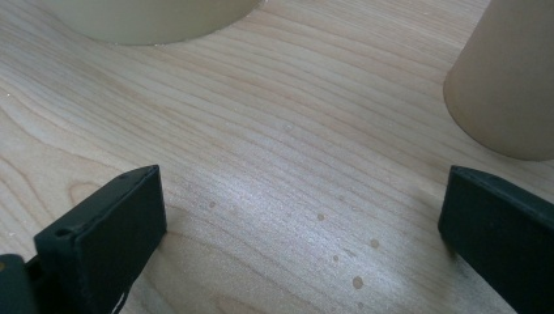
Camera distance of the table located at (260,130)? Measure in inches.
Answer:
4.5
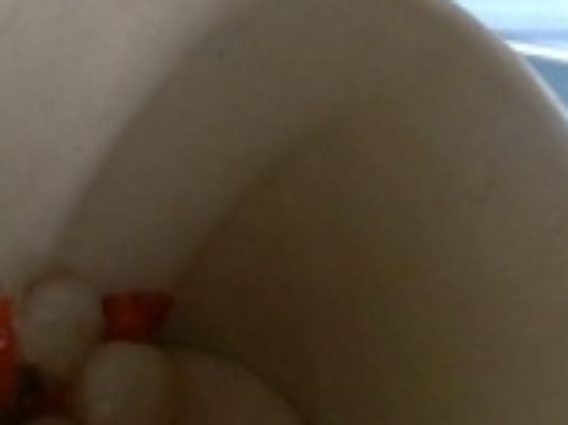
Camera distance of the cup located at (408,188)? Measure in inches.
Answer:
4.3
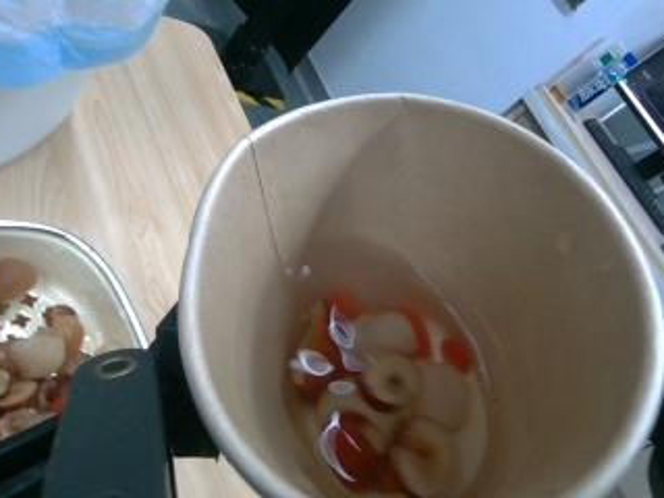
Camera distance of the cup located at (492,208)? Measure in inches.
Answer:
4.2
